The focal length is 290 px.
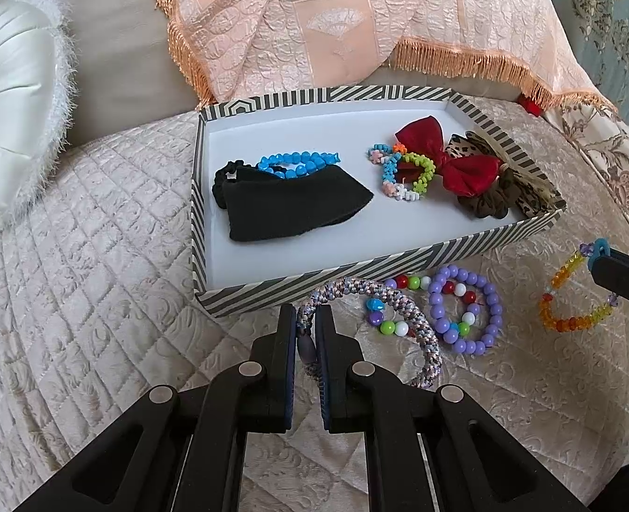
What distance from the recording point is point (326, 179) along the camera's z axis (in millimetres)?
200

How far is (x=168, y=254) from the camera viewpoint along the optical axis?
21.0cm

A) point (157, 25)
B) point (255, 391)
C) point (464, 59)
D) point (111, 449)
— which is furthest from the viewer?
point (464, 59)

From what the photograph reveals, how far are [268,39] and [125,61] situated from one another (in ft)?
0.723

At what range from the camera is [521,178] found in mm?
222

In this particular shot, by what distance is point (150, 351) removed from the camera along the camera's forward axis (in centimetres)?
16.5

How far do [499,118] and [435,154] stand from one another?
0.848ft

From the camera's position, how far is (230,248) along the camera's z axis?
209 mm

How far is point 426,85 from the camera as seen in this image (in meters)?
0.384

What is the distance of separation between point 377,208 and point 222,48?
29.2cm

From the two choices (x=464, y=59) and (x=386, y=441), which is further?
(x=464, y=59)

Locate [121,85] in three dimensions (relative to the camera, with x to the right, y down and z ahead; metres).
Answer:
(-0.296, -0.261, 0.314)

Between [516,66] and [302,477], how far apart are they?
637 millimetres

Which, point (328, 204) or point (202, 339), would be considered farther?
point (328, 204)

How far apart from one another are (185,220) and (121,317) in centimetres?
9.8

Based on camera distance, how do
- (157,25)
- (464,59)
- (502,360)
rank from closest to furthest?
(502,360), (157,25), (464,59)

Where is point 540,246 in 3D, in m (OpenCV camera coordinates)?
(0.222, -0.007, 0.218)

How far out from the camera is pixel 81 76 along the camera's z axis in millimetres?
268

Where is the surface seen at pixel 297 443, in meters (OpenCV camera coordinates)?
(-0.009, 0.104, 0.136)

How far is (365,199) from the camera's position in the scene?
208mm

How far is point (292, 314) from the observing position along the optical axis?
0.361ft

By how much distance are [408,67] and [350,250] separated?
0.333 meters

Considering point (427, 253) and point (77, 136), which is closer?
point (427, 253)
